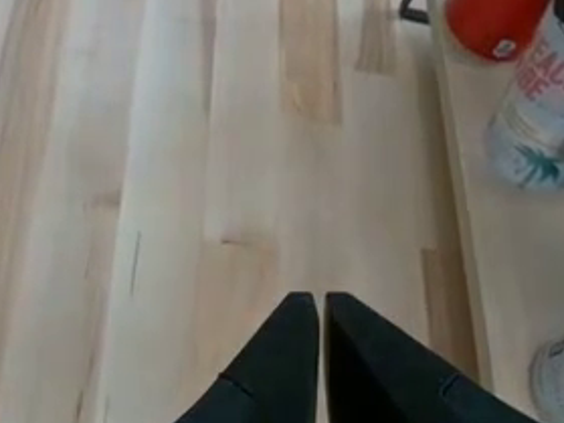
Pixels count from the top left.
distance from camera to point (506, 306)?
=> approx. 0.342 metres
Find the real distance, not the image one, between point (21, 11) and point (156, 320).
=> approx. 0.210 metres
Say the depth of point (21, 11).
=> approx. 0.394 metres
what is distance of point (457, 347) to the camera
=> approx. 0.374 metres
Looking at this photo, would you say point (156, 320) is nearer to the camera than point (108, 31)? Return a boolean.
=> true
